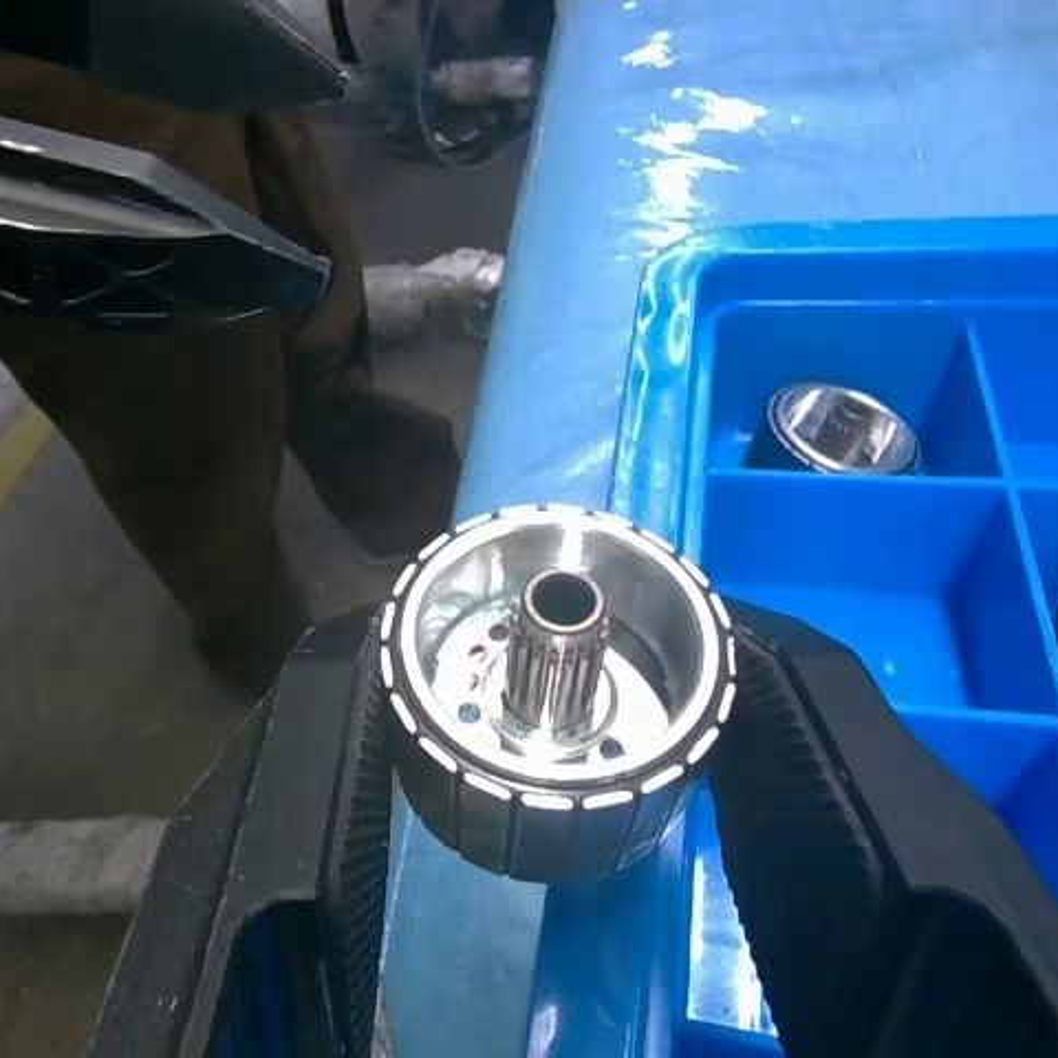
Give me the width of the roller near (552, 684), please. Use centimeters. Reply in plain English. From the image, the width of the roller near (552, 684) is estimated at 3.3 centimeters.
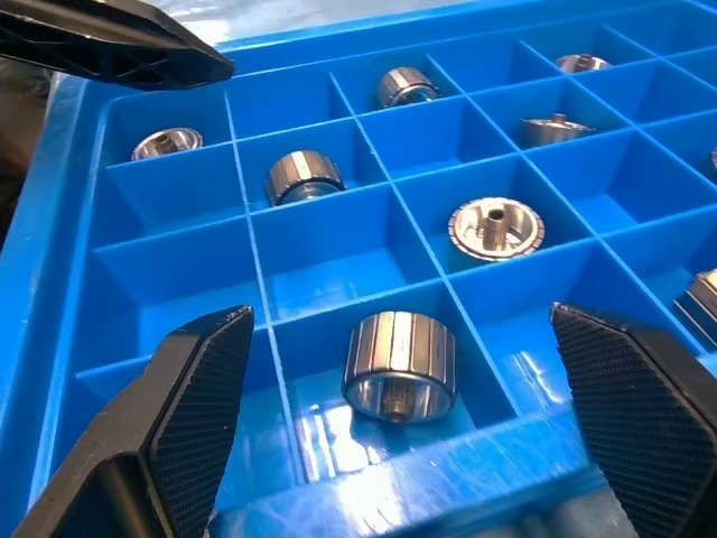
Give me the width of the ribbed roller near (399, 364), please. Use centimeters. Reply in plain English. From the image, the width of the ribbed roller near (399, 364) is estimated at 3.3 centimeters.
